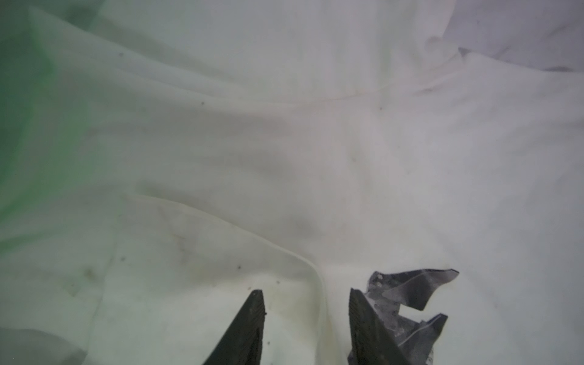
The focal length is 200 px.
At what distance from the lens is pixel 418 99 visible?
12.5 cm

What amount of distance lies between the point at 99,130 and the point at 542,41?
0.273 metres

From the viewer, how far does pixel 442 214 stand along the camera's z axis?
13.0 centimetres

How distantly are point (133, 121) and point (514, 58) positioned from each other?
233 millimetres

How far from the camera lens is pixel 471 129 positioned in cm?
12.8

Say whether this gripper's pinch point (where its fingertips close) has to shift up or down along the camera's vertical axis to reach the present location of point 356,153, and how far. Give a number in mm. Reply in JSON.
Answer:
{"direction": "up", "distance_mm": 68}

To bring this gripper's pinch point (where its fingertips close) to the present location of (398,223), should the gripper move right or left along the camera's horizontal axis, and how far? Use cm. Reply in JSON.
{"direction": "right", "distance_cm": 6.2}

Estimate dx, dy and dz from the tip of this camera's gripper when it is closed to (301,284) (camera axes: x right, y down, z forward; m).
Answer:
(0.001, 0.008, 0.034)

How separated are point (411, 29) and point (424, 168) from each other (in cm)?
7.9

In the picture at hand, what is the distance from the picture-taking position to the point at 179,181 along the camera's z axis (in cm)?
11.9

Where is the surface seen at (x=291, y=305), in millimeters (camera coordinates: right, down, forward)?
(-6, 71, 128)

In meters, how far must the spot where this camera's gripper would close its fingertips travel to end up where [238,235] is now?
0.052

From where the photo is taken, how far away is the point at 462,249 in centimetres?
13.2

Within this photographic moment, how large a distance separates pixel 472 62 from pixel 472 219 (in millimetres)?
92

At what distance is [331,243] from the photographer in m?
0.127

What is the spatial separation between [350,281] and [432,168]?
84 millimetres

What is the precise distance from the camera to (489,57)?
12.7cm

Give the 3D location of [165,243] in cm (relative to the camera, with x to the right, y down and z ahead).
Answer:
(-8.0, 3.3, 12.1)

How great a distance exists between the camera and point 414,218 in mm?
129

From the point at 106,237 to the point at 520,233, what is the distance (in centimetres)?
25.7

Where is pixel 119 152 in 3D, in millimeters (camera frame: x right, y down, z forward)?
(-103, -17, 116)

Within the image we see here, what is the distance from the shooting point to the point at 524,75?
0.130 metres
